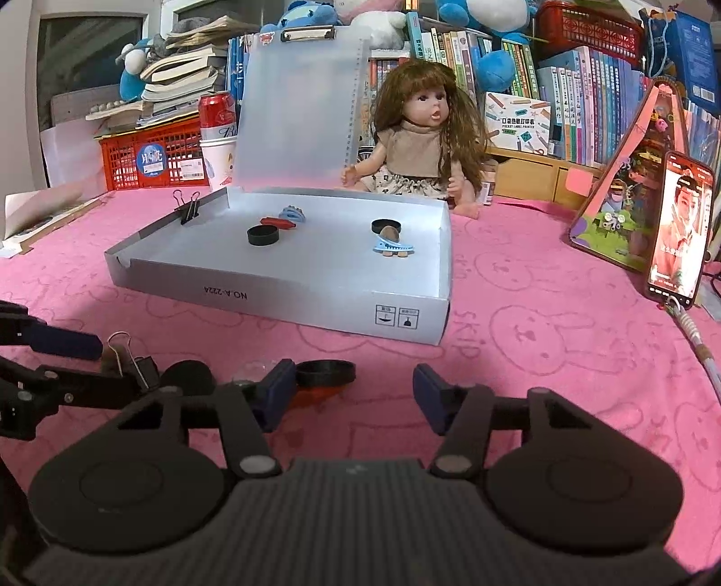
Find the depth of the spot at pixel (330, 82). Answer in cm. A rough figure will do. -> 48 centimetres
How far is the spot at pixel (185, 57) from me, looking through this camera in cm? A rough figure will do. -> 48 centimetres
closest to cam between the spot at pixel (379, 130) and the spot at pixel (226, 404)? -> the spot at pixel (226, 404)
Say whether the spot at pixel (505, 361) sits closer to the lens than the spot at pixel (82, 377) does. Return a boolean. -> false
